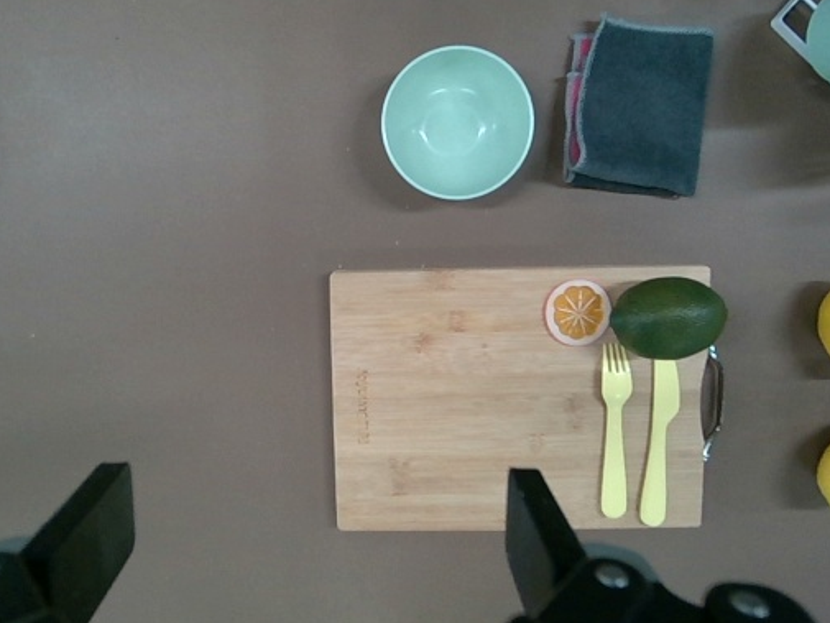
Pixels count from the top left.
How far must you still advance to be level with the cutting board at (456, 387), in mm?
387 millimeters.
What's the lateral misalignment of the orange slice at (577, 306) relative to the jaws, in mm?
Right: 195 millimeters.
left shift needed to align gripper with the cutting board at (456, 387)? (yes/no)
No.
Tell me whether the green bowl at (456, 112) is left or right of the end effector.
Right.
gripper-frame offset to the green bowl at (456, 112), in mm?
Right: 89 millimeters, up: 133 millimeters, forward: 391 millimeters.
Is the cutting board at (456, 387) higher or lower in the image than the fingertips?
Higher.
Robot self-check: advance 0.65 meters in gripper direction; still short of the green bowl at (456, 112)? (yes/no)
No.
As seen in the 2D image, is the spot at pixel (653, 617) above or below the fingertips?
Below.
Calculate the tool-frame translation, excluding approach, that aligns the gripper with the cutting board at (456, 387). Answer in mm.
Right: 93 millimeters, down: 106 millimeters.
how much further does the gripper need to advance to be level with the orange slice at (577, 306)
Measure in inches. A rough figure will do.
15 inches.
